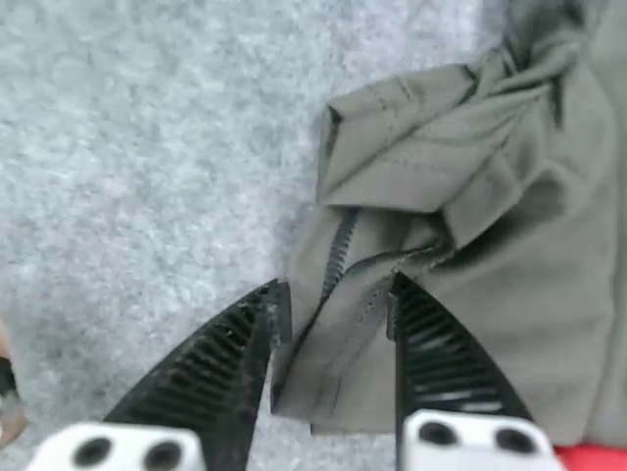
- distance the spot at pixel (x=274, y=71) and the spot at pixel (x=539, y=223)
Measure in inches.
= 3.1
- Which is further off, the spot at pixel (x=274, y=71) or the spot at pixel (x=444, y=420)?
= spot at pixel (x=274, y=71)
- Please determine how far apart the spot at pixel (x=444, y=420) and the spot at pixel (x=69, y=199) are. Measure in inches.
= 4.1
